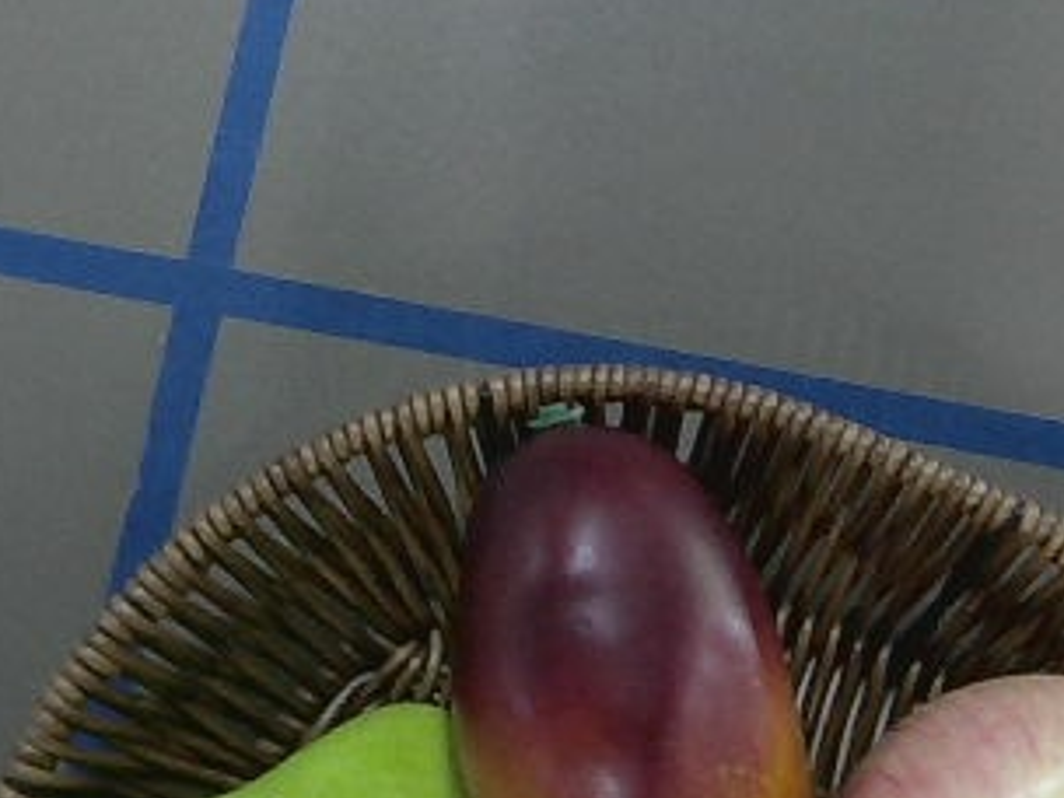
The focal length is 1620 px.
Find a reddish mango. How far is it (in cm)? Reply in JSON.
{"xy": [631, 754], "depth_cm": 26.4}
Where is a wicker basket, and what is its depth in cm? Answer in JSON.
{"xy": [292, 614], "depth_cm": 31.9}
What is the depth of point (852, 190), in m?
0.357
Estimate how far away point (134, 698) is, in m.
0.301
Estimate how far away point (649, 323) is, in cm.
35.0
